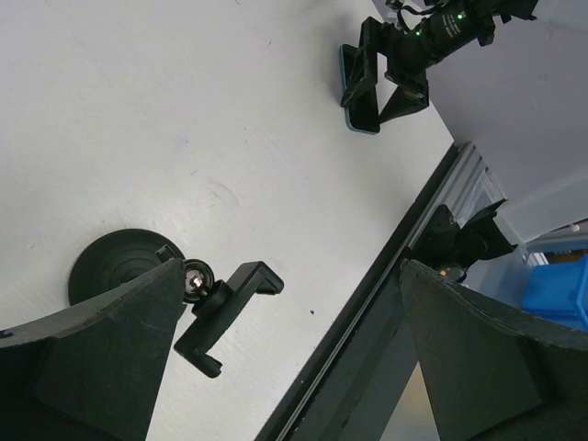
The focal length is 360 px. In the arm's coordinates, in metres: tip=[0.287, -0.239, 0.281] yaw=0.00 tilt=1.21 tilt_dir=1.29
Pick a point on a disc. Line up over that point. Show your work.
Disc: pixel (121, 256)
Going straight down, the gripper lands at: (205, 282)
Offset right in the image ≈ -0.022 m
Offset up in the image ≈ 0.034 m
Image right, in the arm's axes = (cos(yaw), sin(yaw)) = (cos(0.00), sin(0.00)) = (1.000, 0.000)
Image up, in the arm's axes = (-sin(yaw), cos(yaw)) = (0.000, 1.000)
Move = offset right × image right + offset up × image up = -0.022 × (1.000, 0.000) + 0.034 × (0.000, 1.000) = (-0.022, 0.034) m
Goal = tip + move = (0.287, -0.239) + (-0.022, 0.034) = (0.265, -0.205) m
Distance to move = √((-0.022)² + 0.034²) = 0.040 m
Lined up to begin with (within 0.02 m)? 0.040 ≥ 0.02, so no
